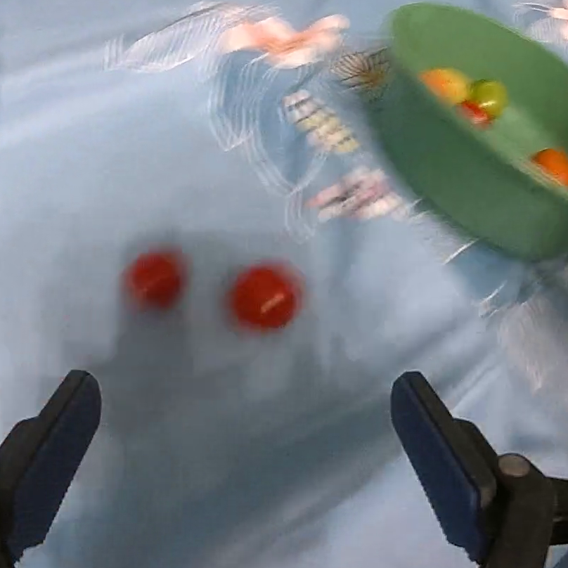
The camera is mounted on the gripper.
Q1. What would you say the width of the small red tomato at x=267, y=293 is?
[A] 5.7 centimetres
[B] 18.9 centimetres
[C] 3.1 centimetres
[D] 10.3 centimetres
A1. [C]

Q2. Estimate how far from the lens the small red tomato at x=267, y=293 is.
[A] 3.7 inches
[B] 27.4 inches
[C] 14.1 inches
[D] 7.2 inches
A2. [D]

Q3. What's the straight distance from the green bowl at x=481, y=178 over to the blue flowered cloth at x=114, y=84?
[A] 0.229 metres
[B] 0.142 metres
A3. [A]

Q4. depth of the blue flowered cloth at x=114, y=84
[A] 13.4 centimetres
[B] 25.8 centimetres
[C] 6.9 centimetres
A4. [B]

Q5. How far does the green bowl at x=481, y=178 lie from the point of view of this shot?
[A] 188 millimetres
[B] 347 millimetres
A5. [A]

